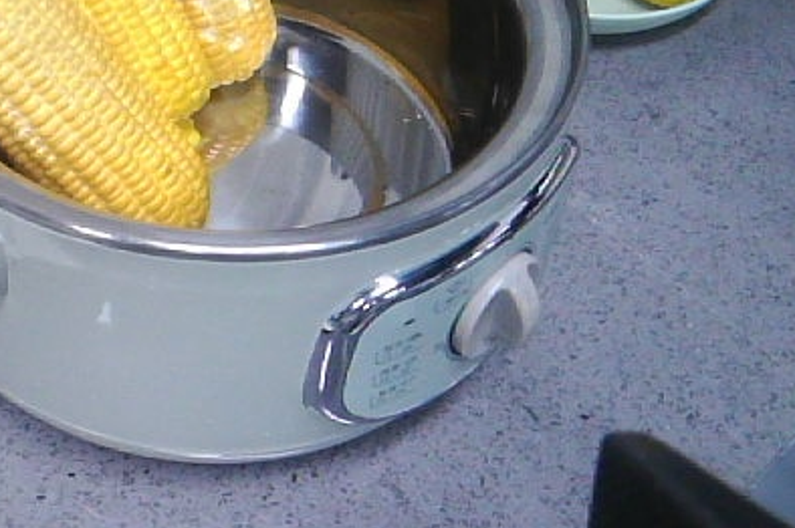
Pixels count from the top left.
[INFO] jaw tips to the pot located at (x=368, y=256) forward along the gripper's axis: 15 centimetres
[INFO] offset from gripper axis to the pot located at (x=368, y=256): 3 centimetres to the right, 3 centimetres down
